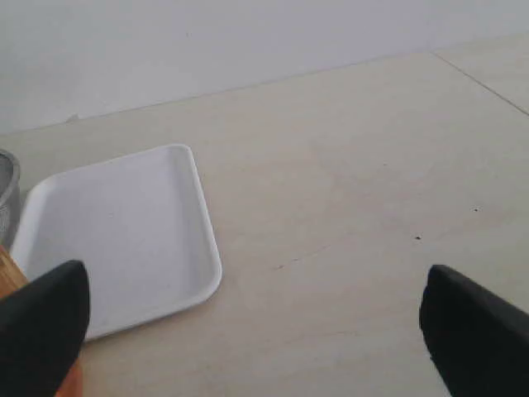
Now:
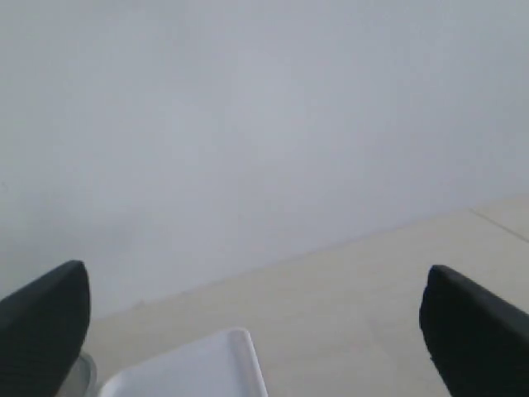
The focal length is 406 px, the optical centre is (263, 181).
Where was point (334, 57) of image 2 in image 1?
out of view
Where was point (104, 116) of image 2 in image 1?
out of view
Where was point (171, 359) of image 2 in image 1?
[107, 167]
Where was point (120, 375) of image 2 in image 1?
[51, 179]
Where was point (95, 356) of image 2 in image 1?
[24, 161]
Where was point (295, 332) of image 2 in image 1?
[237, 150]
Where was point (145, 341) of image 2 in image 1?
[79, 151]
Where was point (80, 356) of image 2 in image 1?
[2, 154]
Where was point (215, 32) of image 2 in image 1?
out of view
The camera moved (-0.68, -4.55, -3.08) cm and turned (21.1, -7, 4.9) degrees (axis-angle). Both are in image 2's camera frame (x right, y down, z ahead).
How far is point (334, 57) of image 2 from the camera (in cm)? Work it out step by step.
In image 1: out of view, so can't triangulate
Estimated depth ≈ 61.2 cm
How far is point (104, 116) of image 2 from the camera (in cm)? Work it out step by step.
In image 1: out of view, so can't triangulate
Estimated depth ≈ 61.1 cm
